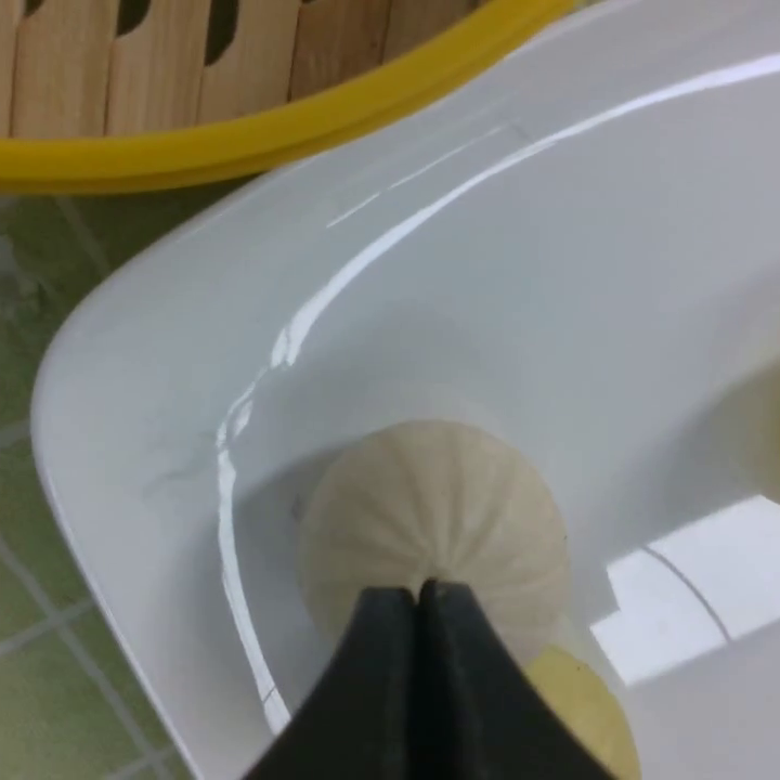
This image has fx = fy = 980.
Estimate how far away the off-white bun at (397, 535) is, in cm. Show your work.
True size ≈ 5.0 cm
Edges: (297, 527), (568, 550)
Size in pixels = √((568 − 297)² + (550 − 527)²) = 272 px
Distance = focal length × true size ÷ size in pixels = 980 × 5.0 ÷ 272 = 18.0 cm
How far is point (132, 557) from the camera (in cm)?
18.6
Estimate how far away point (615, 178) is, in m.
0.192
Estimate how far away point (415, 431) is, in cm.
18.4
